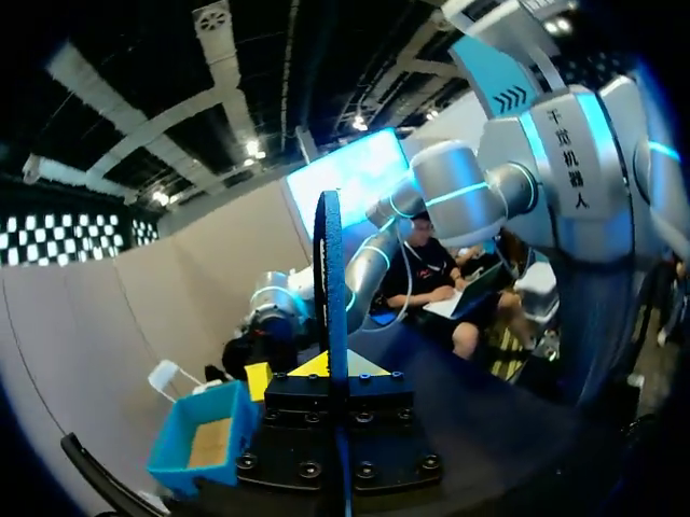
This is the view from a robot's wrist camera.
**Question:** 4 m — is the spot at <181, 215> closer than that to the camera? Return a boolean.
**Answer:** false

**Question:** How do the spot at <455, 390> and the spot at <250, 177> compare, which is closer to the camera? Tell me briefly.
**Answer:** That's the spot at <455, 390>.

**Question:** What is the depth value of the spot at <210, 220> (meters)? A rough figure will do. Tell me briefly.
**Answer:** Around 2.1 m.

